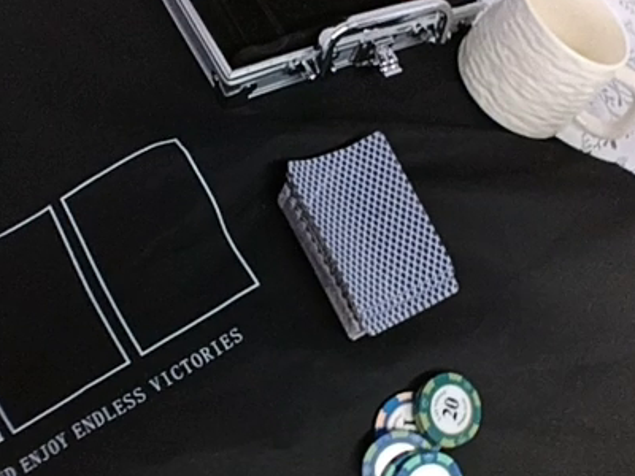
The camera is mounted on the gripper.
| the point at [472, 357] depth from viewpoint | 29 centimetres. |
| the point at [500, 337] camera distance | 30 centimetres. |
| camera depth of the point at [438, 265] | 28 centimetres. |
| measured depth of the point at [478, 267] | 31 centimetres. |
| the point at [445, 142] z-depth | 33 centimetres. |
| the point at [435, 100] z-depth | 35 centimetres. |
